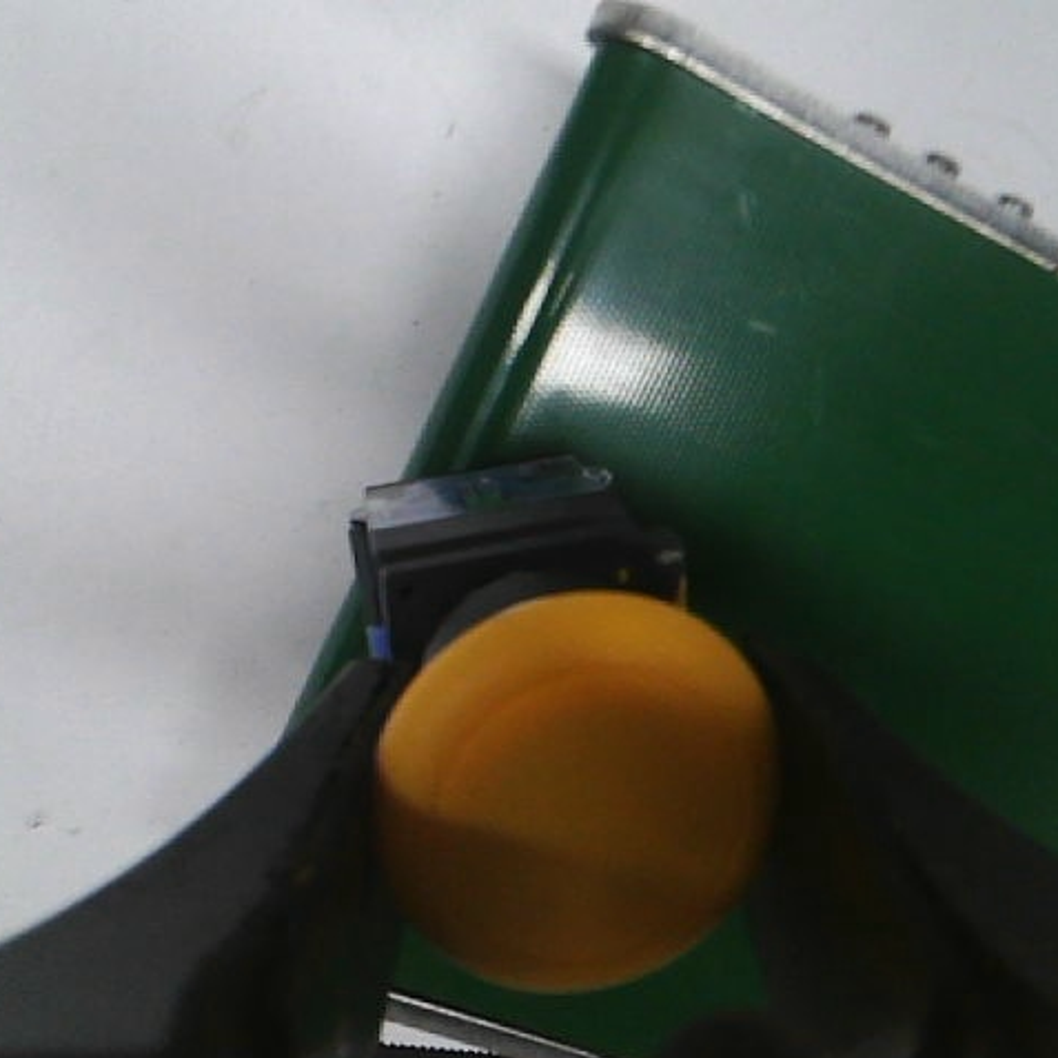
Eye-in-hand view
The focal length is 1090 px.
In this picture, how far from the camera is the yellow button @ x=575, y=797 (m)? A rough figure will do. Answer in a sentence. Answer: The yellow button @ x=575, y=797 sits 0.10 metres from the camera.
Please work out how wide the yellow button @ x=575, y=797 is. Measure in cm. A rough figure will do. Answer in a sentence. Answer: The yellow button @ x=575, y=797 measures 4 centimetres across.
